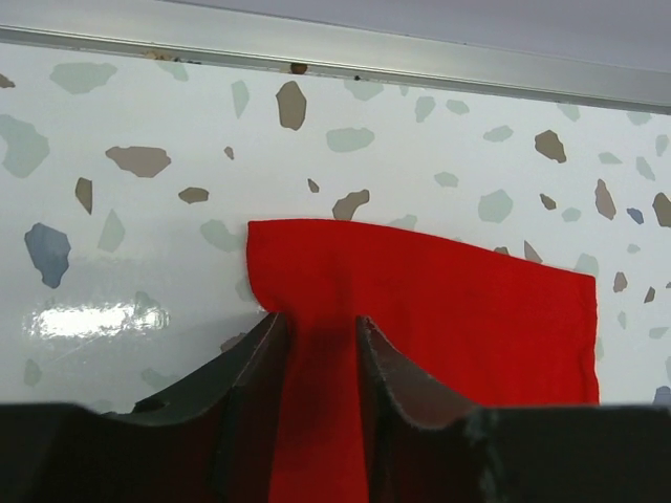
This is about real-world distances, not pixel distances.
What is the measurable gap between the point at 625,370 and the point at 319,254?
0.16m

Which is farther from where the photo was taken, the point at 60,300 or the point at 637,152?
the point at 637,152

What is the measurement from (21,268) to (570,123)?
24.3 cm

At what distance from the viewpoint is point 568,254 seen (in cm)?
19.5

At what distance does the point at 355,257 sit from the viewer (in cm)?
16.1

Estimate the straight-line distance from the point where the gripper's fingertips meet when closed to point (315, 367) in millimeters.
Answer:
18

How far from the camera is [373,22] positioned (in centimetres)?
18.0

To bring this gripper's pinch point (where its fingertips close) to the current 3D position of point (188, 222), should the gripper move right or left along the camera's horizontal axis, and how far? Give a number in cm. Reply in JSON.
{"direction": "left", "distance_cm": 4.8}

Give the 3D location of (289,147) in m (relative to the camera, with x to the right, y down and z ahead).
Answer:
(-0.021, -0.043, 0.163)

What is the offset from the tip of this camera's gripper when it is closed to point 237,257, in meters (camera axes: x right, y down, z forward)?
(-0.031, -0.024, 0.005)

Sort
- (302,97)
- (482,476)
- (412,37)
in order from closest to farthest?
(482,476) → (302,97) → (412,37)

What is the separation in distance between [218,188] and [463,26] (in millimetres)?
135

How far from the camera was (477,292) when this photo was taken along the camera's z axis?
0.17m

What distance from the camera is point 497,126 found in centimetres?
19.2

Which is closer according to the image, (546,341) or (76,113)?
(76,113)

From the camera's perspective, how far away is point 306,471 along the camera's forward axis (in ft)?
0.48

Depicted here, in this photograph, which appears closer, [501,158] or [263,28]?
[263,28]

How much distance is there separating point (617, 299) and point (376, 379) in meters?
0.17

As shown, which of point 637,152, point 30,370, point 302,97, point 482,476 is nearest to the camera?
point 482,476

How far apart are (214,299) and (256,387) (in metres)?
0.07

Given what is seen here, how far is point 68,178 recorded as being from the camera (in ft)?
0.46

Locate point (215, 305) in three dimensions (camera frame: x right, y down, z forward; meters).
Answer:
(-0.046, 0.018, 0.149)

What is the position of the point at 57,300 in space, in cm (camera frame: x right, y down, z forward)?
(-9.5, 1.5, 13.5)

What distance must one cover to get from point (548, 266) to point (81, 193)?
7.67 inches

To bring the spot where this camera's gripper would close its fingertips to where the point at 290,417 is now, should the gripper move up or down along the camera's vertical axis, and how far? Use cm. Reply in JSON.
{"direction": "down", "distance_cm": 3.5}

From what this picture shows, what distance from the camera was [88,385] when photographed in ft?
0.44

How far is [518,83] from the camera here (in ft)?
0.66
